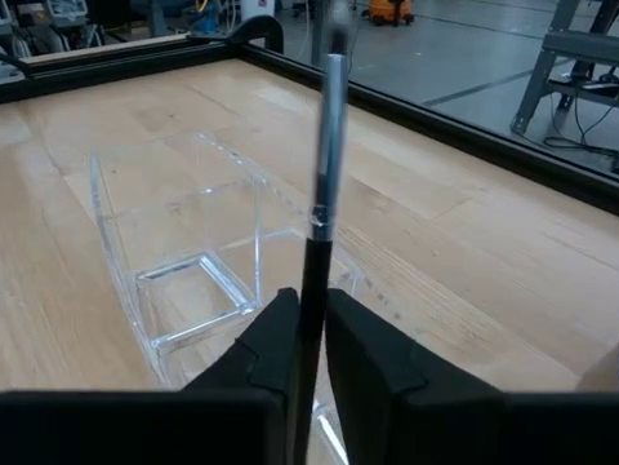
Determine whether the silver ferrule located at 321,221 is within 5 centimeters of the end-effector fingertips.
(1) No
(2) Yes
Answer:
(2)
